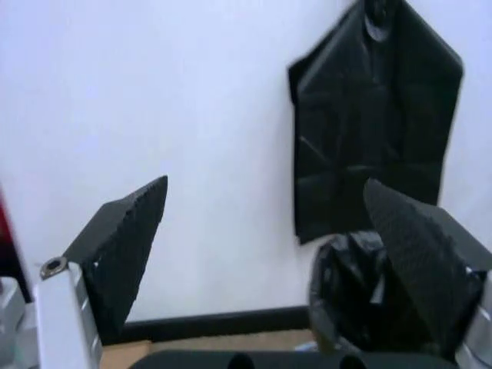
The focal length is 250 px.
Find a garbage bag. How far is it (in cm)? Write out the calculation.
Position in the image: (374, 90)
Edges: (294, 123), (452, 116)
Span in the image = √((452 - 294)² + (123 - 116)²) = 158 px
Physical span ≈ 30.1 cm
Depth = focal length · physical span / span in the image = 250 · 30.1 / 158 = 47.6 cm
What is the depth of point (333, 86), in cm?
45.2
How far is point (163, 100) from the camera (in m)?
0.477
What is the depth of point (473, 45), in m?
0.480
